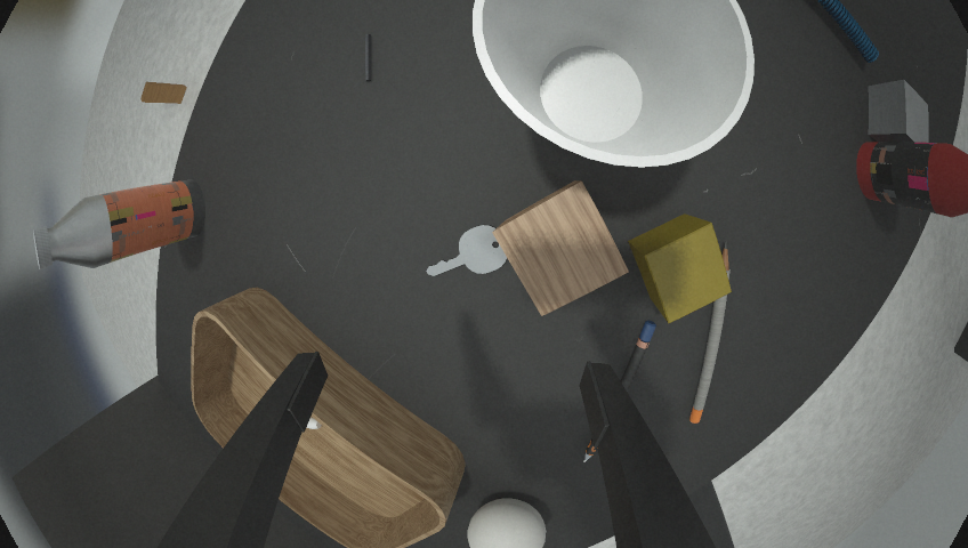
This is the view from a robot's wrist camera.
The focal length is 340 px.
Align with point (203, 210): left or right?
left

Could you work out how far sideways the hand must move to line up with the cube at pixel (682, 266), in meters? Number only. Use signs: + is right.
+0.102

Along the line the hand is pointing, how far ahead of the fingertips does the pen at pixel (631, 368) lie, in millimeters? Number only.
75

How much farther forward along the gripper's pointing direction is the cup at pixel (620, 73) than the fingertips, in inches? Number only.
5.0

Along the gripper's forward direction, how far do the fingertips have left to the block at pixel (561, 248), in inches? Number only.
2.7

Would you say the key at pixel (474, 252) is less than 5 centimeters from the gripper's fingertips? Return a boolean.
false

